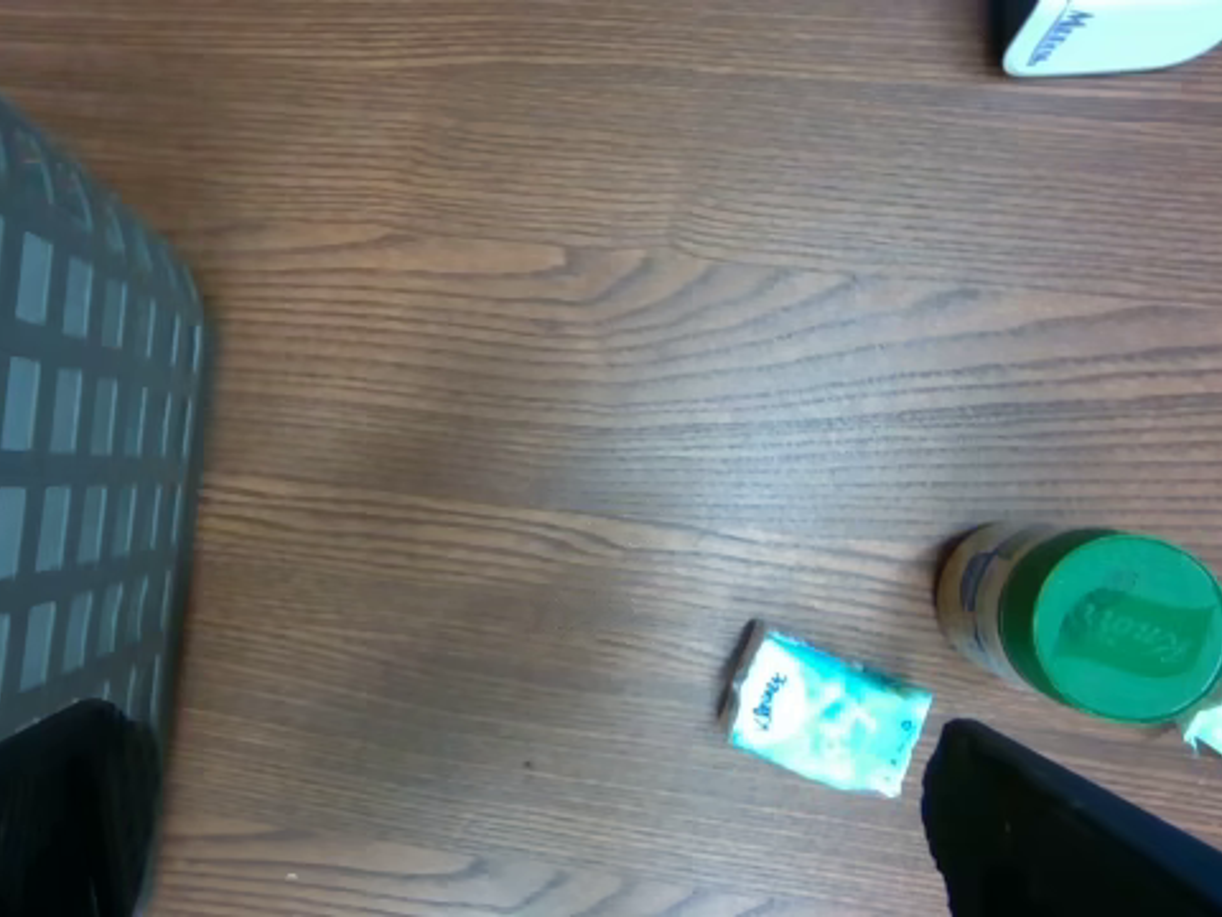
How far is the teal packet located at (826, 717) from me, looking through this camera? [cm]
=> Estimated at 34.3cm.
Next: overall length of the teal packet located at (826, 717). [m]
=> I'd say 0.075m.
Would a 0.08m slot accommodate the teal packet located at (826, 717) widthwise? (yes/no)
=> yes
